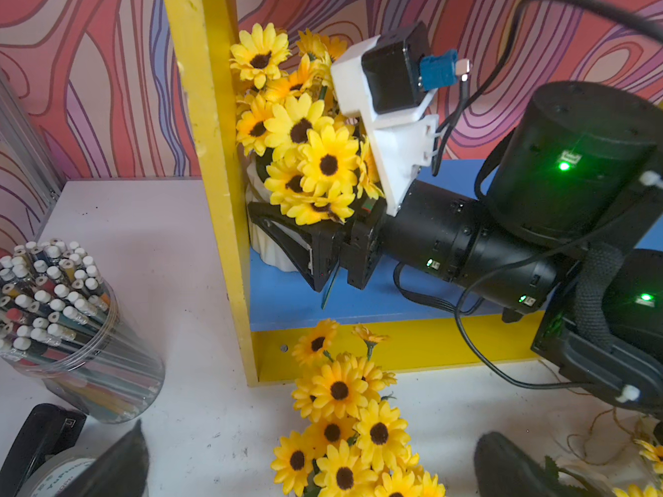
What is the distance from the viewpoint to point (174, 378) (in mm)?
371

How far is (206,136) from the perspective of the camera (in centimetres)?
14.4

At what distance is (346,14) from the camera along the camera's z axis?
1.563 ft

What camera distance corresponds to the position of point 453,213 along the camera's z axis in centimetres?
22.3

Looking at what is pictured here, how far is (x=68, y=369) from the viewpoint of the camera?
23.6cm

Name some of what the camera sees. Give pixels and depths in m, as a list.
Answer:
- black stapler [31,463]: 0.271 m

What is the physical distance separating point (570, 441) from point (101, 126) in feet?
2.46

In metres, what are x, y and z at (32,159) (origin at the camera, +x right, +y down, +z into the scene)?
(-0.467, -0.129, 0.491)

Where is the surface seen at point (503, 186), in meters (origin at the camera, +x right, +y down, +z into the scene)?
(0.096, -0.032, 0.196)

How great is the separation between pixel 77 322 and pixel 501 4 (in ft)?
2.08

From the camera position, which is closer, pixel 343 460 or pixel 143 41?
pixel 343 460

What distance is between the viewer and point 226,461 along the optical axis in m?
0.33

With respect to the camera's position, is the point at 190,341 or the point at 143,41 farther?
the point at 143,41

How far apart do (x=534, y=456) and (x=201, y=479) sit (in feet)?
1.17

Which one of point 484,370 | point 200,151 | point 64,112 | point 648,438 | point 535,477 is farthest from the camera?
point 64,112

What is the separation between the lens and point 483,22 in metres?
0.52

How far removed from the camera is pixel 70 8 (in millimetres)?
403

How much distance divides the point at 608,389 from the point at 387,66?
0.669 feet
